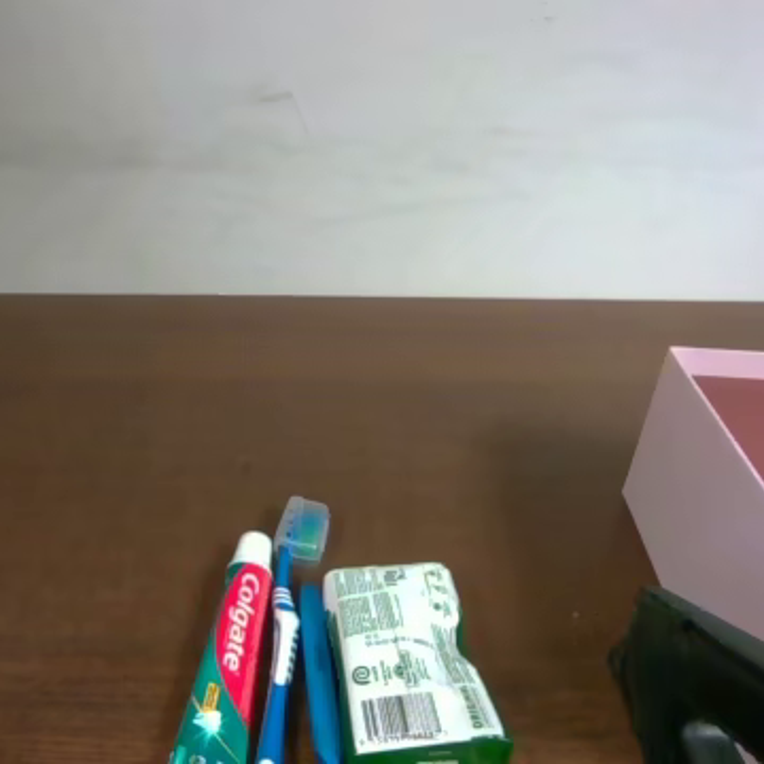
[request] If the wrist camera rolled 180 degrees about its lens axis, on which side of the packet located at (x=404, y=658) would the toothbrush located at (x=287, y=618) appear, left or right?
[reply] Right
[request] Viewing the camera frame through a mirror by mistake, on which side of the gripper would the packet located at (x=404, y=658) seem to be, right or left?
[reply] Left
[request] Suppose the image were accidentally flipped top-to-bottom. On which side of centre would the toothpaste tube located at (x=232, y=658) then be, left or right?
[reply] Left
